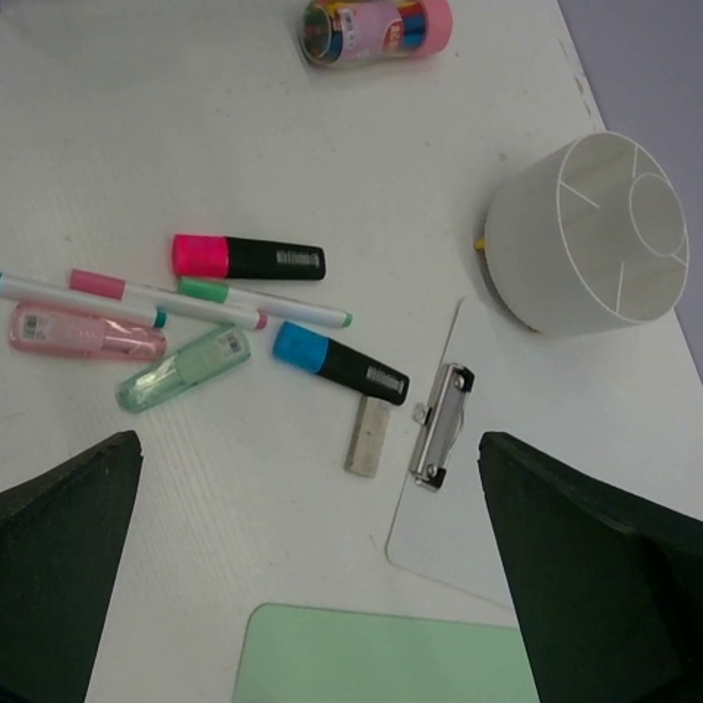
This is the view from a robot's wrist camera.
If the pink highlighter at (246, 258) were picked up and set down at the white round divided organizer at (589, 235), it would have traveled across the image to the right.
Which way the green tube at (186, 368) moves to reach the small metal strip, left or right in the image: right.
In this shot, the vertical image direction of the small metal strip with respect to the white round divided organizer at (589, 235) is down.
